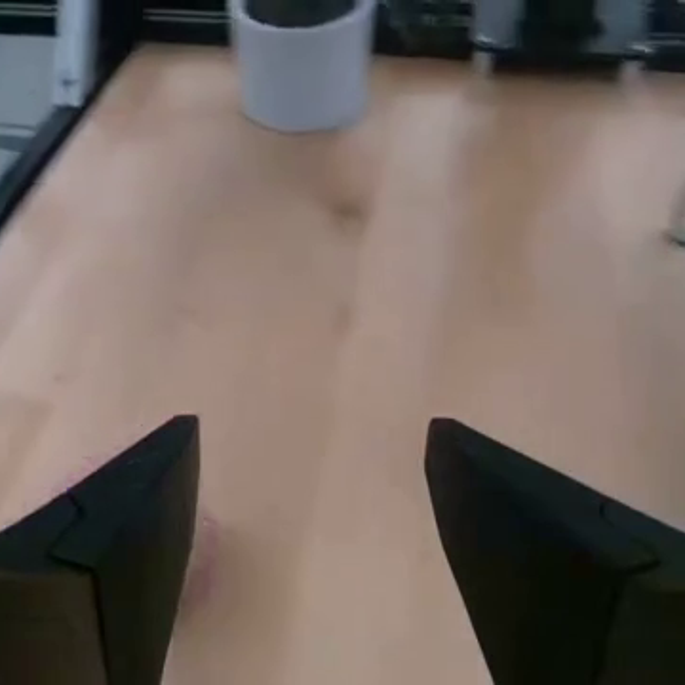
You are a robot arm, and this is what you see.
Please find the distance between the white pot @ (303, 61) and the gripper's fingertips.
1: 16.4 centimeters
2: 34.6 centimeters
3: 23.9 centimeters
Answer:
2: 34.6 centimeters
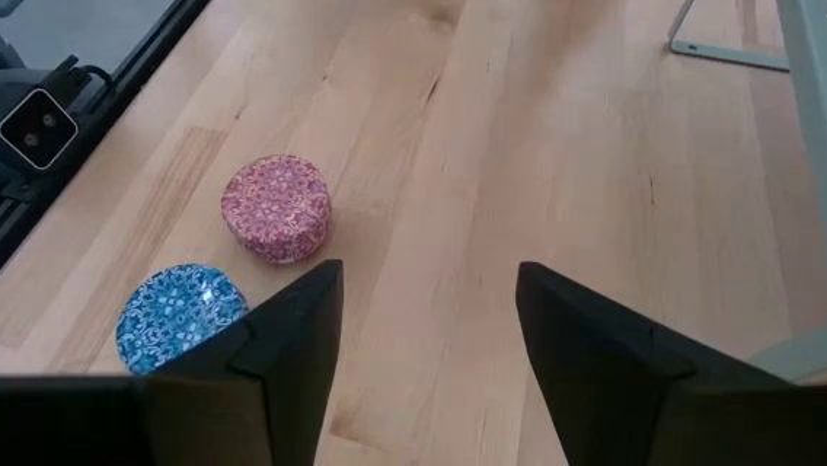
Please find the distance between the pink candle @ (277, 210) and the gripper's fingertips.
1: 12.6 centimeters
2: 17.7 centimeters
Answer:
2: 17.7 centimeters
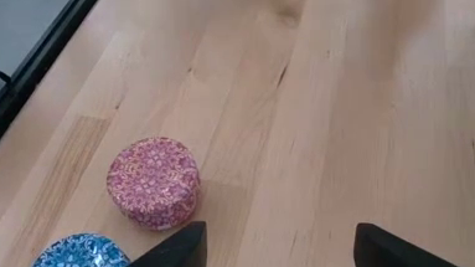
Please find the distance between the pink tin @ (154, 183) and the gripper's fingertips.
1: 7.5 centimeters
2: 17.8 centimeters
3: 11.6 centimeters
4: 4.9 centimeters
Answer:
2: 17.8 centimeters
